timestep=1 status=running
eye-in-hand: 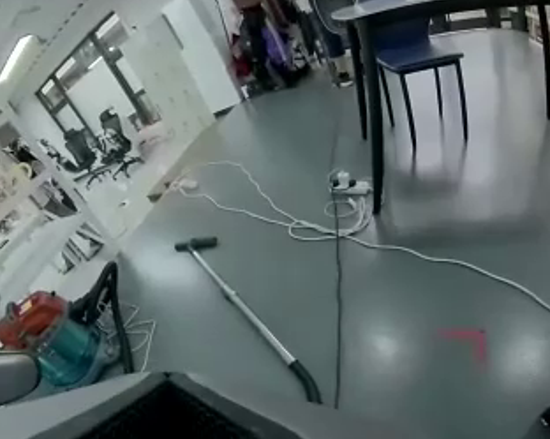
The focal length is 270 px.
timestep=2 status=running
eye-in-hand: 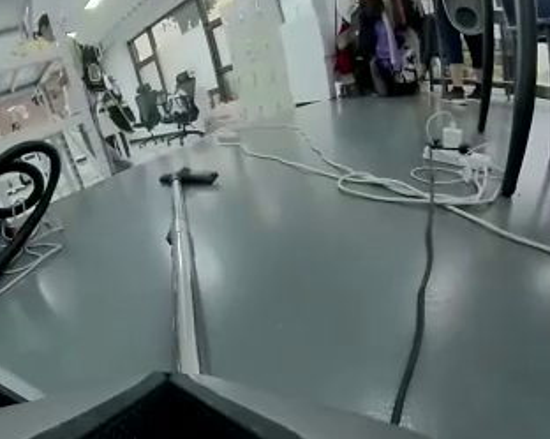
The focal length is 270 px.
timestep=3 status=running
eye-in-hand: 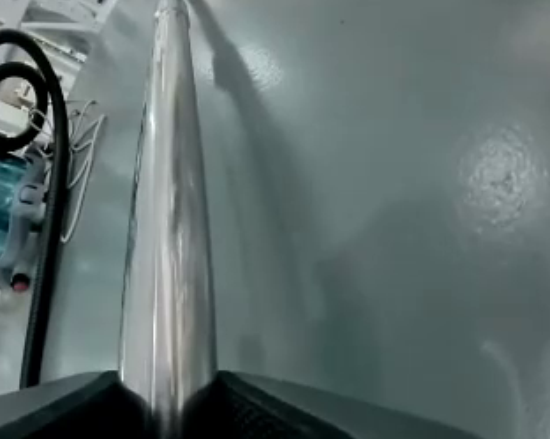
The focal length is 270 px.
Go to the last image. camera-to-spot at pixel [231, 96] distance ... 0.24 m
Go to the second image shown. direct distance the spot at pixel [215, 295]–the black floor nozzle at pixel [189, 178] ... 0.58 m
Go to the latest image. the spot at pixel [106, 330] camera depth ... 0.25 m
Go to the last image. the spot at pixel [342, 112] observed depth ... 0.18 m
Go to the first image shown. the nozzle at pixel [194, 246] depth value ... 1.34 m
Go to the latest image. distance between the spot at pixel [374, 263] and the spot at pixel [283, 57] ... 0.18 m
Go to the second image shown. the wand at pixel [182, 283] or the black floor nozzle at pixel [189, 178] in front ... the wand
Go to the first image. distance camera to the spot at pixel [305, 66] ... 3.47 m
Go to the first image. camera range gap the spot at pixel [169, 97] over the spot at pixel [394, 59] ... 2.42 m
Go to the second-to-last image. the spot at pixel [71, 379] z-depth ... 0.22 m
